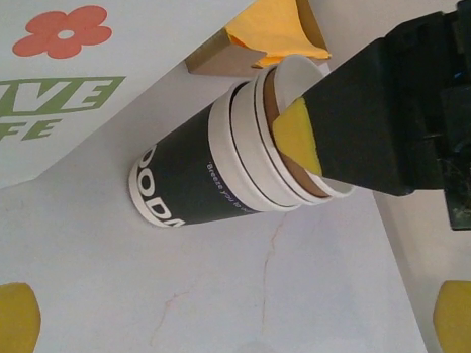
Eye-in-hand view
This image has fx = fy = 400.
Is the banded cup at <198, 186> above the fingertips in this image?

yes

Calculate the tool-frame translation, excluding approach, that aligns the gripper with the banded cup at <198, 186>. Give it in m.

left by 0.021m, then down by 0.047m

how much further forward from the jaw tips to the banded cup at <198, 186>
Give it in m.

0.135m

